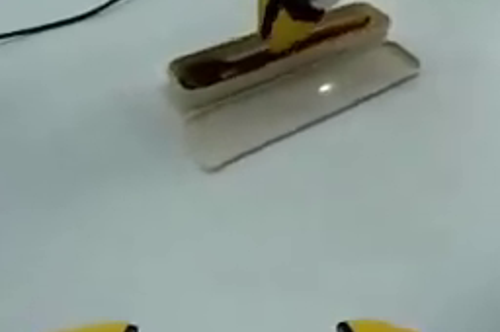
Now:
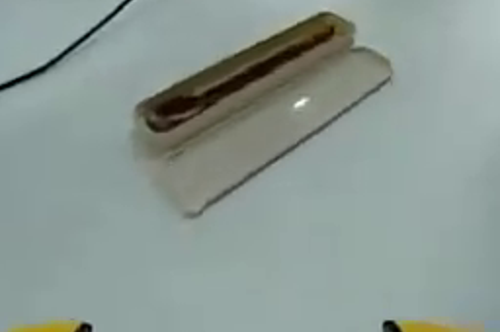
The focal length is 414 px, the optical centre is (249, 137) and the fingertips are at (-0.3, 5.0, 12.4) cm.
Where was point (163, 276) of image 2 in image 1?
[172, 226]
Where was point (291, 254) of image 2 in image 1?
[297, 224]
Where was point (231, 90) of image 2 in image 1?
[262, 62]
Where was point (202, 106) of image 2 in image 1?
[233, 72]
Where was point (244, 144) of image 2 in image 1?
[268, 113]
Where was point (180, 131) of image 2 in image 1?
[208, 92]
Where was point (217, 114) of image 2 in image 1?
[246, 81]
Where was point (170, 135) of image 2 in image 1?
[198, 95]
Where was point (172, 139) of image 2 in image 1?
[199, 99]
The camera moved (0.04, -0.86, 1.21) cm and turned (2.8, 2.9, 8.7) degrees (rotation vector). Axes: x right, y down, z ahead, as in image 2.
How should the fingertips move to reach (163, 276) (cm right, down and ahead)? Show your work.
Match in image 1: (172, 226)
Lens distortion: too large to triangulate
Depth by eye ≈ 25.1 cm
Right of the camera ≈ -5.5 cm
Down from the camera ≈ 8.9 cm
Offset = (right, down, depth) - fingertips = (-5.5, 8.9, 25.1) - (-0.3, 5.0, 12.4) = (-5.2, 3.9, 12.7) cm
Between the fingers? no
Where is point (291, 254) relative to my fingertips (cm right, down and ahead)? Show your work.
Match in image 1: (297, 224)
Lens distortion: too large to triangulate
Depth by eye ≈ 25.8 cm
Right of the camera ≈ 2.7 cm
Down from the camera ≈ 7.6 cm
Offset = (right, down, depth) - fingertips = (2.7, 7.6, 25.8) - (-0.3, 5.0, 12.4) = (3.0, 2.6, 13.4) cm
Between the fingers? no
